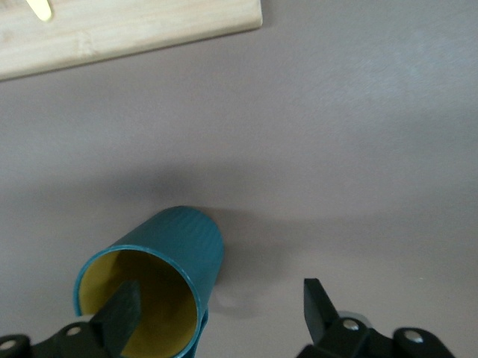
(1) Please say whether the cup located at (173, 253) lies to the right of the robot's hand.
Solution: No
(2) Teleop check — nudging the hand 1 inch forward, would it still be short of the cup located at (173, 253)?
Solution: No
